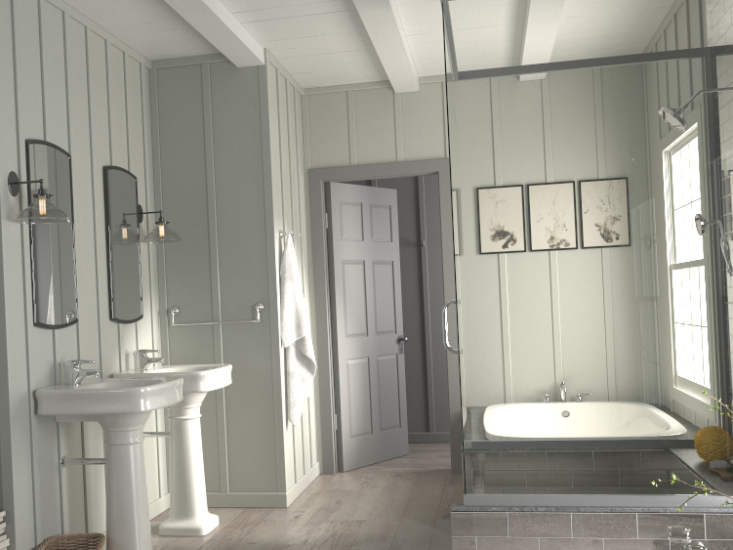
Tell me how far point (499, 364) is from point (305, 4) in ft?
7.66

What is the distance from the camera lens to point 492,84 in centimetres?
321

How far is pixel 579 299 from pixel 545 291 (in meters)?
0.12

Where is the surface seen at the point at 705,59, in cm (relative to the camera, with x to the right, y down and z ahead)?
(117, -75, 311)

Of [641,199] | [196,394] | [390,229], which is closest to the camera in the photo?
[641,199]

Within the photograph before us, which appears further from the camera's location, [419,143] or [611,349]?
[419,143]

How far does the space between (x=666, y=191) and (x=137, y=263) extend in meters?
3.01

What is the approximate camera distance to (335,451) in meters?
6.18

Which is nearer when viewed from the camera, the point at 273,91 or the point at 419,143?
the point at 273,91

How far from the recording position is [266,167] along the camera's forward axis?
17.1ft

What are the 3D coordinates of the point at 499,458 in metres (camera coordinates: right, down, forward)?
(0.48, 0.67, 3.17)

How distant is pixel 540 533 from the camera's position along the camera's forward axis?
3104 mm

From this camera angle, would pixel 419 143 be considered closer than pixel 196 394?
No

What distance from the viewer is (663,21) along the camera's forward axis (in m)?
3.13

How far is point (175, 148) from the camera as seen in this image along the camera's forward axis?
5.32m

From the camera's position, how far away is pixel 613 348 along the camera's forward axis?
3.13 meters

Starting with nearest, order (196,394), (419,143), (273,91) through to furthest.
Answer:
(196,394)
(273,91)
(419,143)

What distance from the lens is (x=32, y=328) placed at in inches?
148

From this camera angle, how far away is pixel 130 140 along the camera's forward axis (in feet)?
16.3

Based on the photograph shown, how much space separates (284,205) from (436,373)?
254cm

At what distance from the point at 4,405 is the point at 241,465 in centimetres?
194

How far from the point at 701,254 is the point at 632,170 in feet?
1.23

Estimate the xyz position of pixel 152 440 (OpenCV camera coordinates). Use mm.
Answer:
(-1281, 989, 5068)
